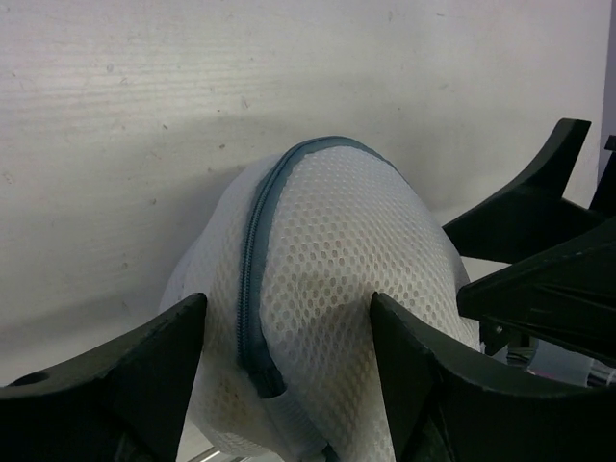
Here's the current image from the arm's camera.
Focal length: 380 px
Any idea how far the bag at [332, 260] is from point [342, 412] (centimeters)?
Approx. 5.3 cm
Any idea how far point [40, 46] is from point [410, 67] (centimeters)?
Approx. 24.7 cm
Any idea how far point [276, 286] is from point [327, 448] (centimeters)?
Approx. 5.9 cm
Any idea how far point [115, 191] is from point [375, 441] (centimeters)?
Approx. 16.5 cm
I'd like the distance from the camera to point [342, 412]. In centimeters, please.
Approx. 12.9 cm
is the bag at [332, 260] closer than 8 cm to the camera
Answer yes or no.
No
